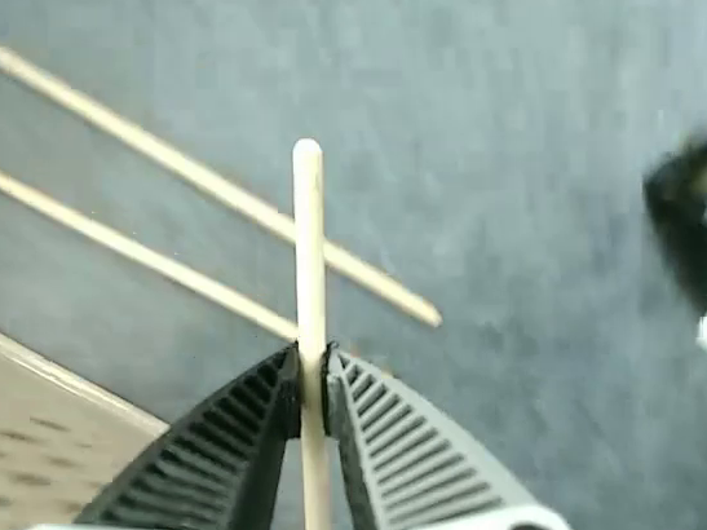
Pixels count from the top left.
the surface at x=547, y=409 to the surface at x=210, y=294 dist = 5.0 inches
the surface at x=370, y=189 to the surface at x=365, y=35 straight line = 2.2 inches
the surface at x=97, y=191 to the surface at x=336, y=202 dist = 3.7 inches
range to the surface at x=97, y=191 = 8.8 inches
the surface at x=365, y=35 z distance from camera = 8.3 inches
